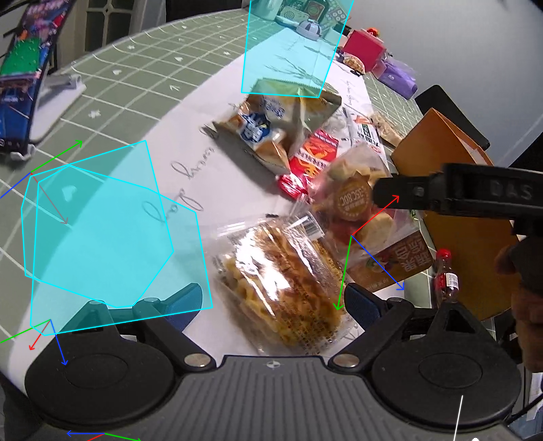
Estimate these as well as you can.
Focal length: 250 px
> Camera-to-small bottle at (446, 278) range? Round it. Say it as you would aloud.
nine inches
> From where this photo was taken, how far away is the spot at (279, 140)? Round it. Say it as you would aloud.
nine inches
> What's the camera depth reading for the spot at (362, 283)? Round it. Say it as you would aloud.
eight inches
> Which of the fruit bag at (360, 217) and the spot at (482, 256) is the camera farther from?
the spot at (482, 256)
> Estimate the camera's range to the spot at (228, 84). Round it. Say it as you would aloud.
twelve inches
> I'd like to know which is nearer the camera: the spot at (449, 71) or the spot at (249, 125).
the spot at (249, 125)
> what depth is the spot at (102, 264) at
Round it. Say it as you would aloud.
six inches
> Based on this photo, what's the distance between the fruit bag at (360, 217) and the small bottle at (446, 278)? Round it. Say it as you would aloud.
six inches
